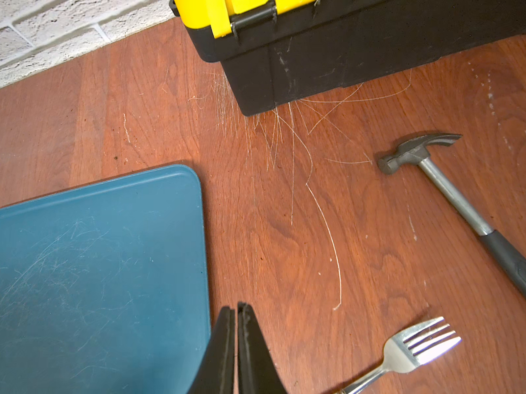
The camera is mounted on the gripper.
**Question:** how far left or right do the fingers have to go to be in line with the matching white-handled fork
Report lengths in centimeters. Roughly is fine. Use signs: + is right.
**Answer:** +14

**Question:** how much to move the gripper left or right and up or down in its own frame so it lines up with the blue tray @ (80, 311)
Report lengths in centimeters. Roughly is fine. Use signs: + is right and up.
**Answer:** -19, -15

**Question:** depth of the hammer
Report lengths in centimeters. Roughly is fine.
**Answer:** 17

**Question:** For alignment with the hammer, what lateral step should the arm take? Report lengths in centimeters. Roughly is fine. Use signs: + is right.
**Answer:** +20

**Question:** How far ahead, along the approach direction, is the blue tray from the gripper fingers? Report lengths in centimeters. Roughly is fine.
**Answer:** 11

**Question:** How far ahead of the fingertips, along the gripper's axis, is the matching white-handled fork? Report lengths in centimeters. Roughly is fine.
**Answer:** 4

